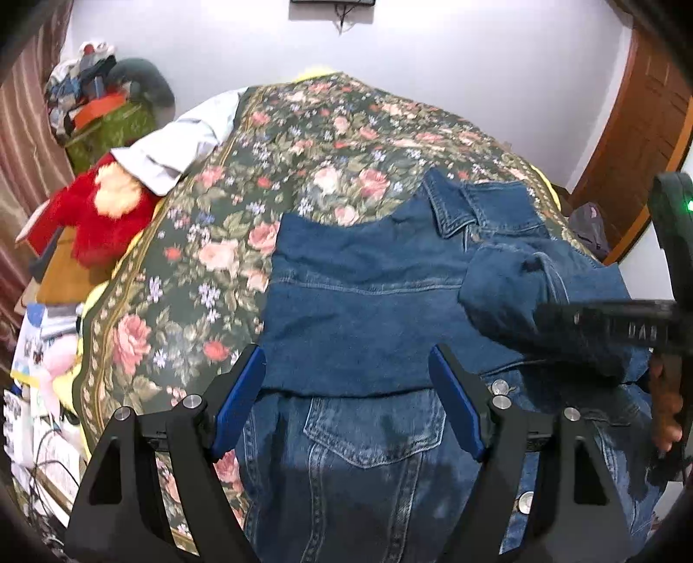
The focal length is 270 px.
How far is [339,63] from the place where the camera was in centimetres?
107.0

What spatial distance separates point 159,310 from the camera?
0.696 feet

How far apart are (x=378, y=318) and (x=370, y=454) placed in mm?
130

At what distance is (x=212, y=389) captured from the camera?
7.6 centimetres

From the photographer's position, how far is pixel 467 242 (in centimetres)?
30.8

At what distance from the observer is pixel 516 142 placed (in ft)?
4.721

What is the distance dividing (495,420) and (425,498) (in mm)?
123

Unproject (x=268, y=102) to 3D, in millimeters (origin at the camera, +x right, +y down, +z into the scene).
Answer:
(-200, -448, 548)

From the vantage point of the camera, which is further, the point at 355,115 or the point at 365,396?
the point at 355,115

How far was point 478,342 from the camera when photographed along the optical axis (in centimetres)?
21.4

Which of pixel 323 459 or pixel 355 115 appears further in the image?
pixel 355 115

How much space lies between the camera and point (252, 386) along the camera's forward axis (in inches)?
3.61

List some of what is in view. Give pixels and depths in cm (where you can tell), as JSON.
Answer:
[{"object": "red plush toy", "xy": [100, 212]}, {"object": "blue denim jacket", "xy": [368, 303], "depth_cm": 26.8}, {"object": "pale blue garment", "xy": [182, 147], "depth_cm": 43.4}, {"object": "sleeve", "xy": [511, 295], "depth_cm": 19.8}, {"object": "wooden door", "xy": [640, 129]}, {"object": "floral cover", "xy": [259, 182], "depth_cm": 38.8}]

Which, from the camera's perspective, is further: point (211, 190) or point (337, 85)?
point (337, 85)

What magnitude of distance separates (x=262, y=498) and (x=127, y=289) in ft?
0.818

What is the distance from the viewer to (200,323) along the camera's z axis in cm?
22.5

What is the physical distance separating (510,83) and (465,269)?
67.29 inches

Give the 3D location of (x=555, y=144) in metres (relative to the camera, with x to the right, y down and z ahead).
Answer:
(1.619, -1.042, 1.389)
